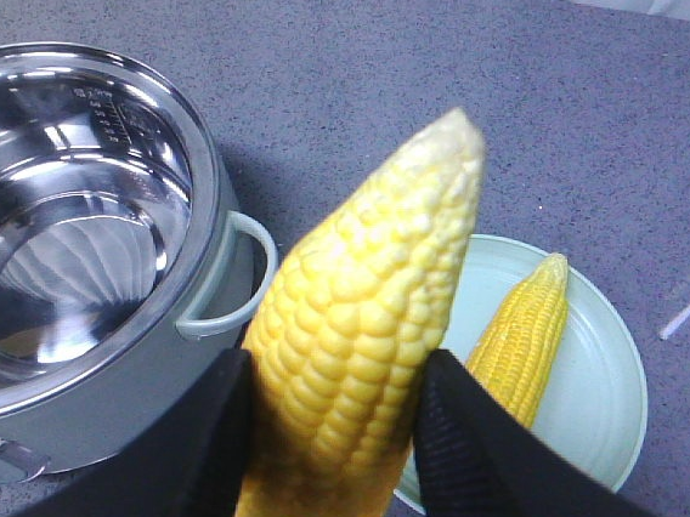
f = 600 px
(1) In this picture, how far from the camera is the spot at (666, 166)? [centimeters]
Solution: Approximately 48.8 cm.
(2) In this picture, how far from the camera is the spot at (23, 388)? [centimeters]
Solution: Approximately 28.3 cm.
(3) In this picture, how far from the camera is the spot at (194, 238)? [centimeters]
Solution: Approximately 31.9 cm.
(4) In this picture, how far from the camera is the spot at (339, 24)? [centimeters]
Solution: Approximately 58.7 cm.
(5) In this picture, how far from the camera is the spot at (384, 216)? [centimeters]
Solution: Approximately 10.4 cm.
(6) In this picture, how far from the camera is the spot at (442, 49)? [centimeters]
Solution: Approximately 56.4 cm.
